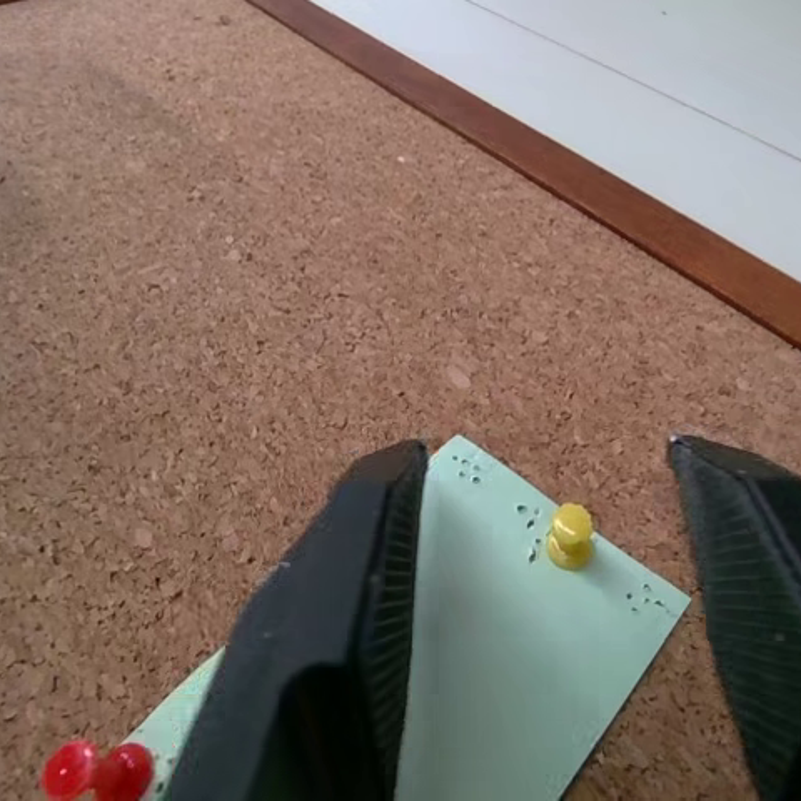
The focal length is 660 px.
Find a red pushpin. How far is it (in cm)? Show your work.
Position in the image: (115, 775)
Endpoints: (44, 770), (152, 770)
Apparent span = 152 - 44 = 108 px
Actual span ~ 1.4 cm
Depth = focal length * actual span / apparent span = 660 * 1.4 / 108 = 8.6 cm
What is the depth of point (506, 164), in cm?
18.6
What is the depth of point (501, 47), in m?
0.257
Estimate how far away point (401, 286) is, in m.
0.151
